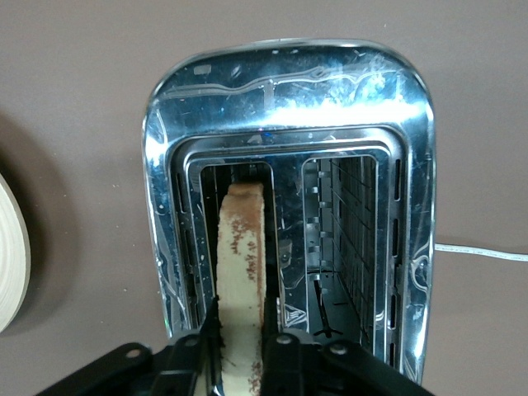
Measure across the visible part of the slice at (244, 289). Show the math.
Real size ≈ 2.1 cm
Edge pixels: (216, 289), (265, 289)
Size in pixels = 265 − 216 = 49 px
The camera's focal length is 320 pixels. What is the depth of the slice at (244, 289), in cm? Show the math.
Distance from the camera = focal length × real size ÷ size in pixels = 320 × 2.1 ÷ 49 = 13.7 cm
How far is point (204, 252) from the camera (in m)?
0.174
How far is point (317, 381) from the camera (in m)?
0.104
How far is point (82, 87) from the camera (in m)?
0.329
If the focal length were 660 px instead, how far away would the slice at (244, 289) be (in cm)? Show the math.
Distance from the camera = focal length × real size ÷ size in pixels = 660 × 2.1 ÷ 49 = 28.3 cm
